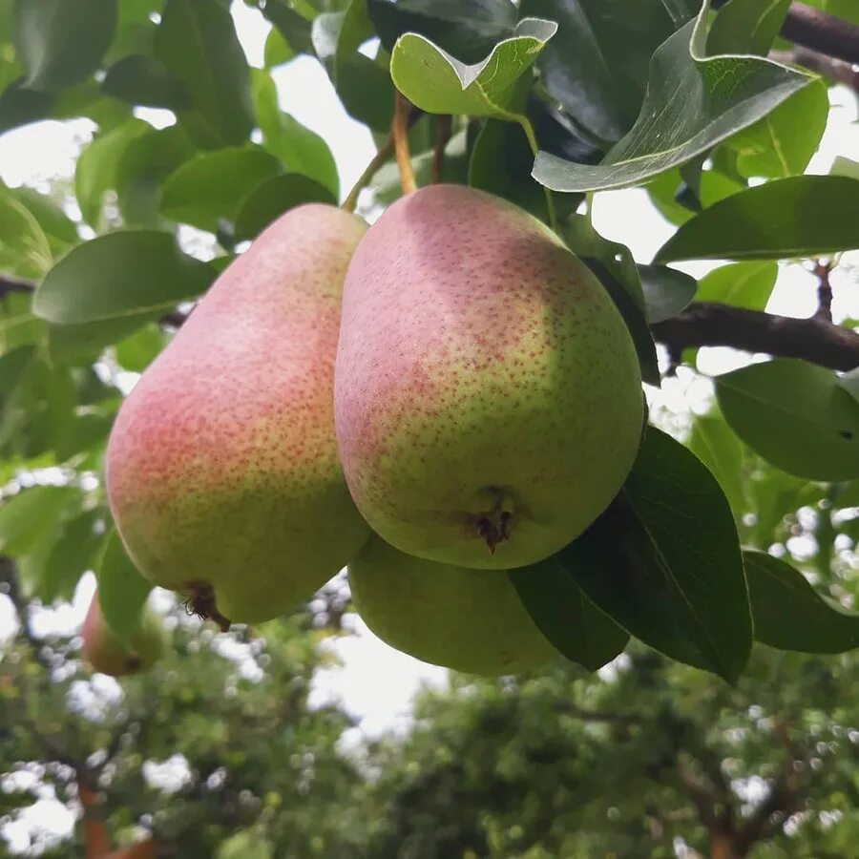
Measured across, the glossy leaf at (670,561) comes to 4 centimetres.
Measured along its longest side, the green pear at (245,432) is about 9 centimetres.
The camera sees the glossy leaf at (670,561) at a depth of 31 centimetres.
The green pear at (245,432) and the dark green leaf at (680,113) differ in depth, and the closer of them is the dark green leaf.
